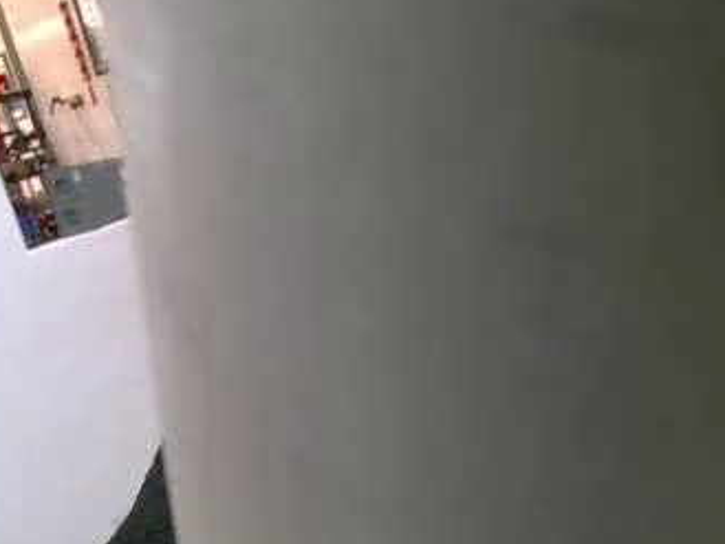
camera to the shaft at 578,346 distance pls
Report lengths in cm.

I'd say 4.6 cm.

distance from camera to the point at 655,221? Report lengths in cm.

That's 4.4 cm.

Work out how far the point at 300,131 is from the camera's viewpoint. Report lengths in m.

I'd say 0.047 m.

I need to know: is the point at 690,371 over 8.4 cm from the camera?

no

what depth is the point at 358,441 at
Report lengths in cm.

Close to 5.1 cm.

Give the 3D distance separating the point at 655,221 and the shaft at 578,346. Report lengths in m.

About 0.008 m.

